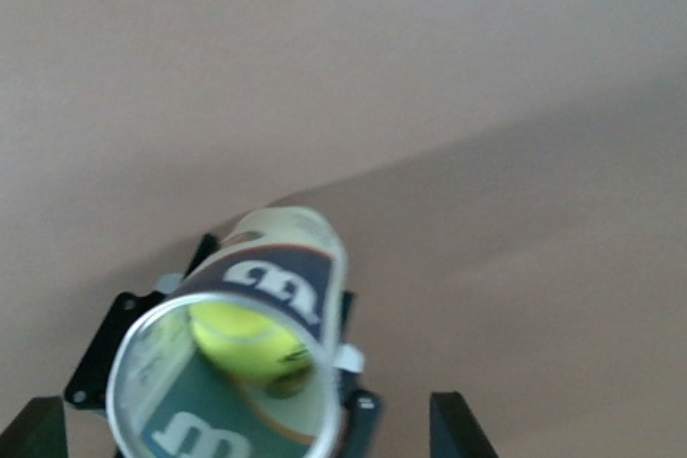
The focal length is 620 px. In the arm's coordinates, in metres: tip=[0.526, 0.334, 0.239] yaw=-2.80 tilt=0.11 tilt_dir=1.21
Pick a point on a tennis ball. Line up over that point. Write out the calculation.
Tennis ball: at (245, 339)
Going straight down, the gripper lands at: (294, 199)
Offset right in the picture ≈ -0.013 m
Offset up in the picture ≈ -0.025 m
Picture right, in the arm's axes = (cos(yaw), sin(yaw)) = (cos(-2.80), sin(-2.80)) = (-0.942, -0.335)
Picture up, in the arm's axes = (-sin(yaw), cos(yaw)) = (0.335, -0.942)
Move = offset right × picture right + offset up × picture up = -0.013 × (-0.942, -0.335) + (-0.025) × (0.335, -0.942) = (0.004, 0.028) m
Goal = tip + move = (0.526, 0.334) + (0.004, 0.028) = (0.530, 0.362) m
Length of the move = √(0.004² + 0.028²) = 0.028 m
Lined up to begin with (within 0.02 m)? 0.028 ≥ 0.02, so no
